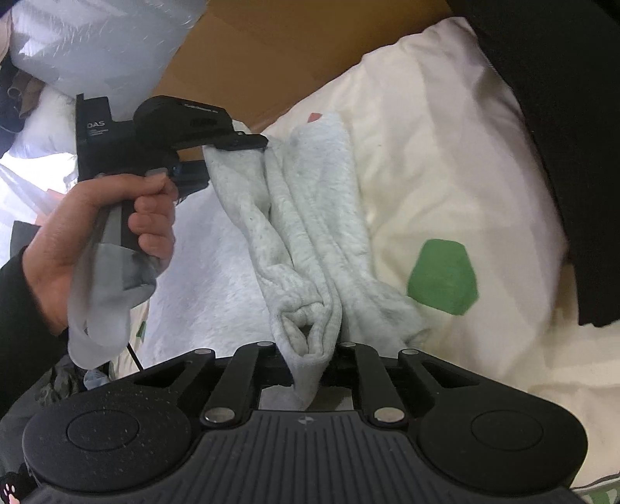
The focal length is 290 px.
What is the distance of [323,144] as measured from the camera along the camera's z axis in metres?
0.26

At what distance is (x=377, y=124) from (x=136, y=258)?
0.698ft

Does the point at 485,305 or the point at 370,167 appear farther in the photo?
the point at 370,167

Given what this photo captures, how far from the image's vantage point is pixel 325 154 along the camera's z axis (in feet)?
0.83

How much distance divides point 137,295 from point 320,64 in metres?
0.36

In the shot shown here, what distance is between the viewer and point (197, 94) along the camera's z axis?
465mm

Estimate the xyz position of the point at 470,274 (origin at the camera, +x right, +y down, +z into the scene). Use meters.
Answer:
(0.074, 0.010, 0.120)

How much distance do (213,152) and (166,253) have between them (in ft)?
0.30

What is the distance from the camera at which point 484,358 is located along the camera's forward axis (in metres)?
0.10

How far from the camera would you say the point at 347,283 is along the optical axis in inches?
5.95

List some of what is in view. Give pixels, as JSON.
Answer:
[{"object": "clear plastic bag", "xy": [97, 39]}]

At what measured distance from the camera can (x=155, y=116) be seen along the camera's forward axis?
0.587ft

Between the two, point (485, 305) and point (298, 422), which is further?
point (485, 305)

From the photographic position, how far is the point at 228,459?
0.133ft

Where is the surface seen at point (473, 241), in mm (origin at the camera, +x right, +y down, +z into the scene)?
(78, -5, 123)

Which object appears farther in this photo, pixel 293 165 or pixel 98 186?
pixel 293 165

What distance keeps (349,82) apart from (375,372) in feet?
1.02

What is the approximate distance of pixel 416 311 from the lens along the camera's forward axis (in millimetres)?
133
